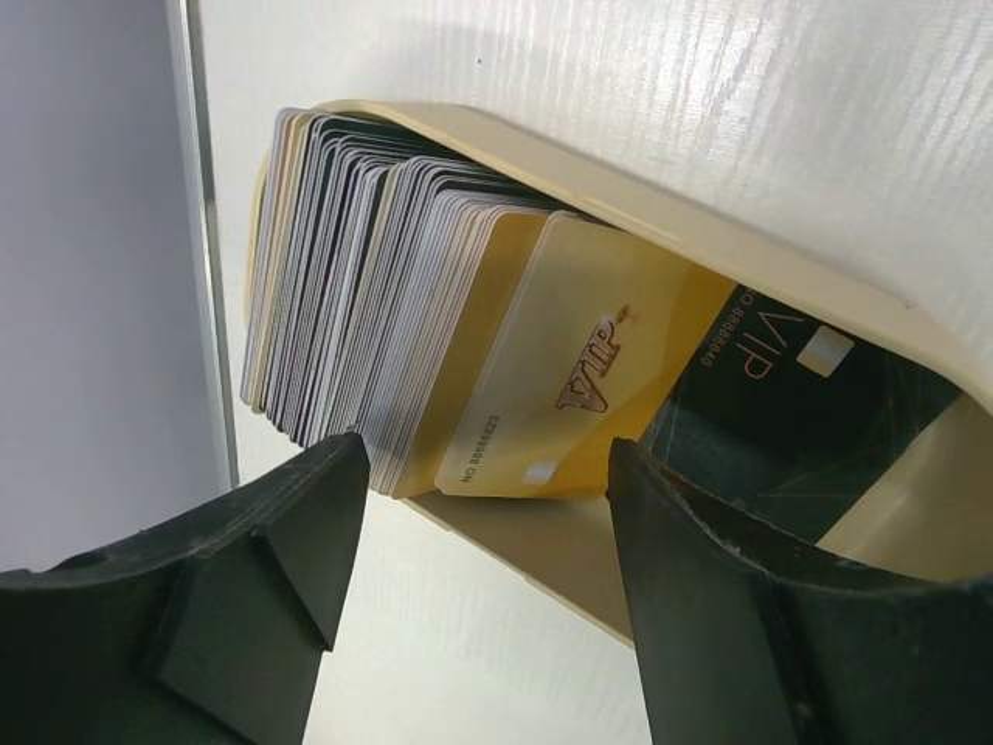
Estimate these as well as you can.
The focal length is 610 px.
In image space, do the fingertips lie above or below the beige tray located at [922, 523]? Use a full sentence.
In the shot, the fingertips are above the beige tray located at [922, 523].
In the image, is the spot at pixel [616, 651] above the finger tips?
No.
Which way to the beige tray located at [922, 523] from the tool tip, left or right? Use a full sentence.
Relative to the end effector, the beige tray located at [922, 523] falls on the right.
